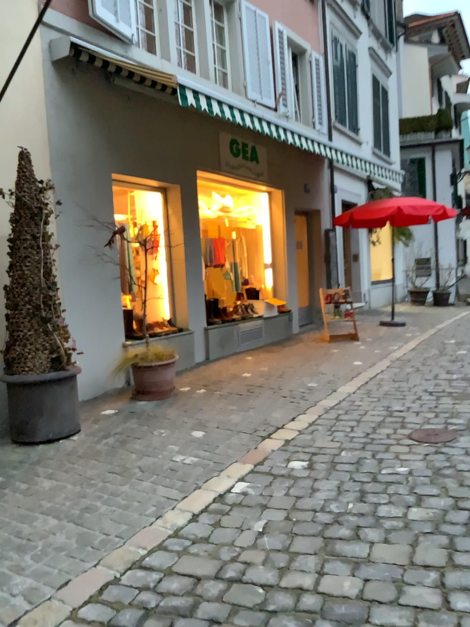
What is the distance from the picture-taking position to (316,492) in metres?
2.84

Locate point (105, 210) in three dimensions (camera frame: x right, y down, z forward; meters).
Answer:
(-1.20, -0.90, 4.86)

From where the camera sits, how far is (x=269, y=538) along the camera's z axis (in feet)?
7.93

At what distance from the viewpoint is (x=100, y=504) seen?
2.85 meters

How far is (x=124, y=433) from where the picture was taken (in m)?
3.94

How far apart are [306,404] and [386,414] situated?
702 mm

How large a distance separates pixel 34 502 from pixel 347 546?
1746 millimetres

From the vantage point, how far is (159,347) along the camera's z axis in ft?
16.1

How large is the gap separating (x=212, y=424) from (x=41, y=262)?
5.88ft

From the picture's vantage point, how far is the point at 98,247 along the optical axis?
4855 mm

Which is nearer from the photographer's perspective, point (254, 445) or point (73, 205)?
point (254, 445)

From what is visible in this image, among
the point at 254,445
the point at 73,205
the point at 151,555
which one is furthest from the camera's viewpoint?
the point at 73,205

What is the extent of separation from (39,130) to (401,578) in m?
4.23

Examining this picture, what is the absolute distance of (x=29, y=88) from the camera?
14.3 ft

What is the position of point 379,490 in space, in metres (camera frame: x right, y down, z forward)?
(0.78, 0.98, 2.78)

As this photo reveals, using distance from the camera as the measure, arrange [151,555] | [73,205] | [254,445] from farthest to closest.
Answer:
[73,205], [254,445], [151,555]

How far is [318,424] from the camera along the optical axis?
13.1ft

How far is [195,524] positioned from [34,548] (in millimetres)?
771

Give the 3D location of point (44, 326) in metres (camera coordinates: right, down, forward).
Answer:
(-1.42, 0.14, 3.90)

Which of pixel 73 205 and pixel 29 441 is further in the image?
pixel 73 205

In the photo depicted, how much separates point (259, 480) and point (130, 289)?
7.75ft

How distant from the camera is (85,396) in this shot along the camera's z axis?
196 inches
